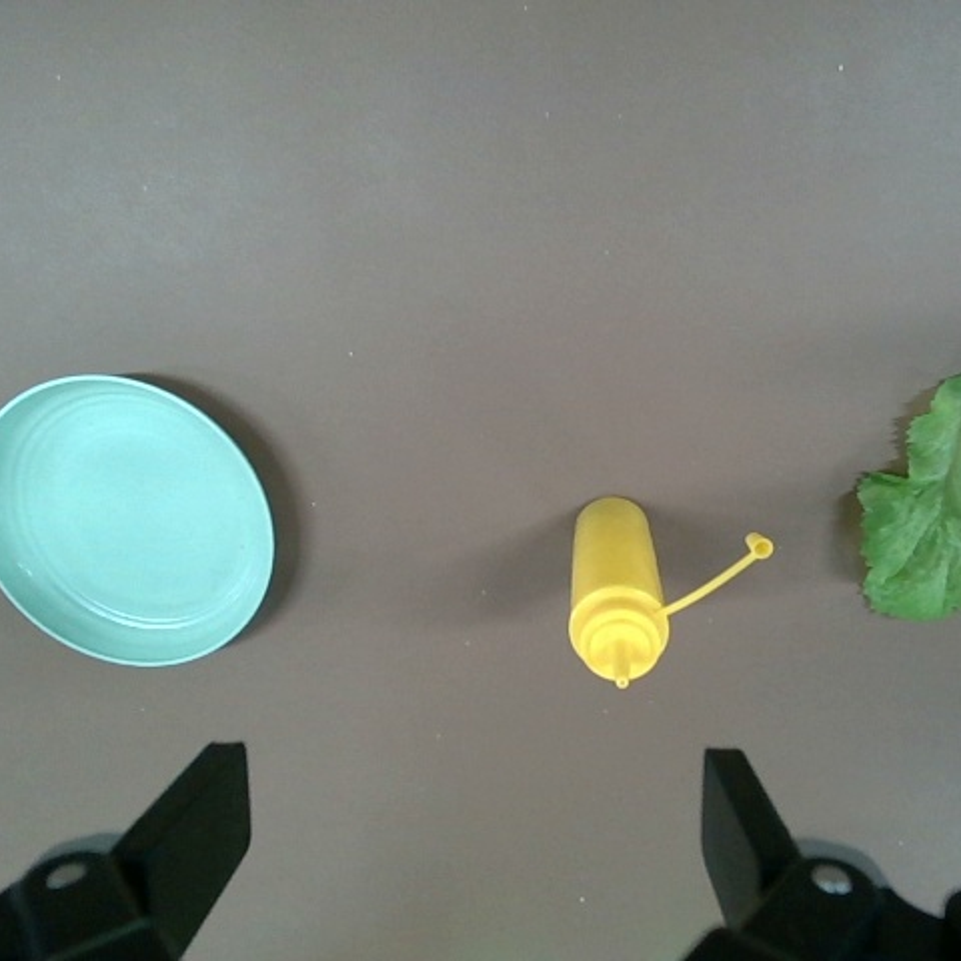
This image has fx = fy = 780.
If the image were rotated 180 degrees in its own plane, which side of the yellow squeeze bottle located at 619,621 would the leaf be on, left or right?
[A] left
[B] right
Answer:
A
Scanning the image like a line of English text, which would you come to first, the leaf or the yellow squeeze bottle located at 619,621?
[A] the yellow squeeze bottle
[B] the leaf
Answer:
A
